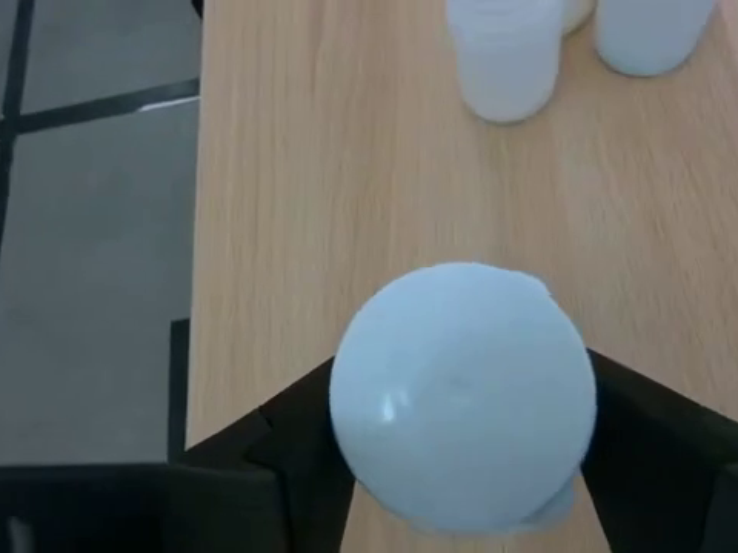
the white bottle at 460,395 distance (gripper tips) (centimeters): 4
